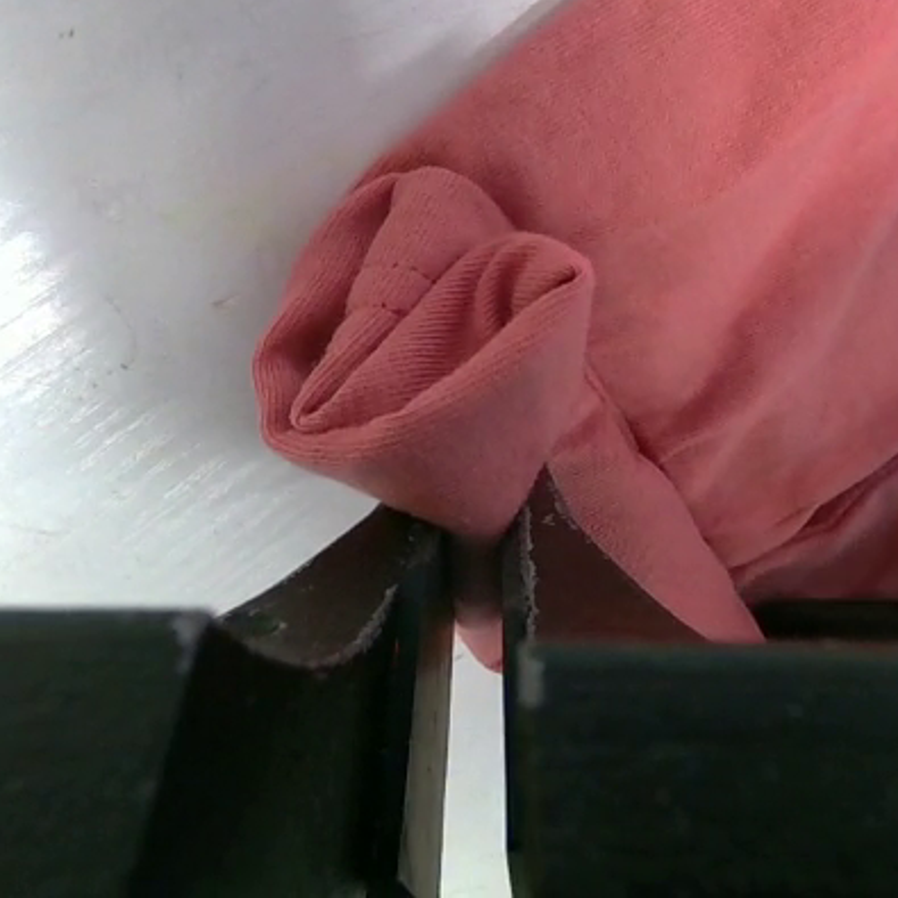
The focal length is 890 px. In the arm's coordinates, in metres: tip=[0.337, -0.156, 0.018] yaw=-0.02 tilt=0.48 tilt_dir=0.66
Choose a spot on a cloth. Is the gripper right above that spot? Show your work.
Cloth: at (833, 244)
Spot straight below the gripper: (476, 441)
Gap right in the picture ≈ 0.063 m
Gap up in the picture ≈ 0.029 m
Picture right, in the arm's axes = (cos(yaw), sin(yaw)) = (cos(-0.02), sin(-0.02)) = (1.000, -0.020)
Picture up, in the arm's axes = (-sin(yaw), cos(yaw)) = (0.020, 1.000)
Move = gap right · picture right + gap up · picture up = 0.063 · (1.000, -0.020) + 0.029 · (0.020, 1.000) = (0.064, 0.028) m
New position = tip + move = (0.337, -0.156) + (0.064, 0.028) = (0.401, -0.128) m
Distance to move = √(0.064² + 0.028²) = 0.070 m
Lined up (within 0.02 m)? 0.070 ≥ 0.02, so no
